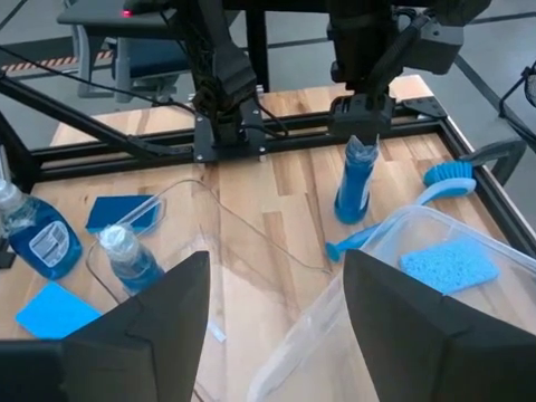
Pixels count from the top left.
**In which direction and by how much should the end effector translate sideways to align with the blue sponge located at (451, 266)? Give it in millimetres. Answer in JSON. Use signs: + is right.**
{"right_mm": 249}

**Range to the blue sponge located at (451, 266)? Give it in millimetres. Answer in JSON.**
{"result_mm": 455}

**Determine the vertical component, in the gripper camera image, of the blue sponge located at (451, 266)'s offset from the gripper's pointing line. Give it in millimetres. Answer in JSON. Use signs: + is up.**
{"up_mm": -177}

